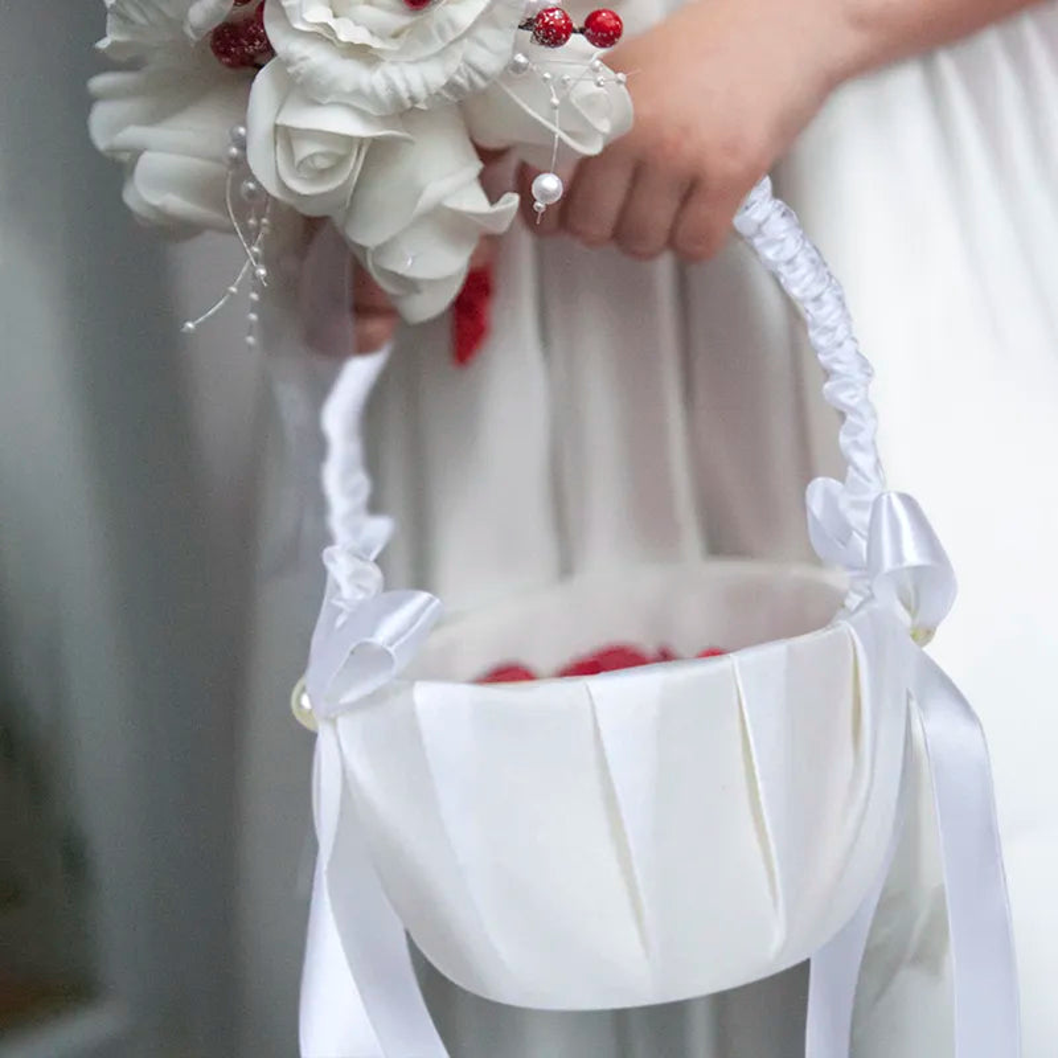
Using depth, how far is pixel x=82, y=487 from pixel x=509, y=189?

6.0 inches

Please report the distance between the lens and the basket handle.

18.6 inches

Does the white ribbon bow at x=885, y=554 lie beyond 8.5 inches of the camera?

yes

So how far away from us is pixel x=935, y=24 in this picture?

20.1 inches

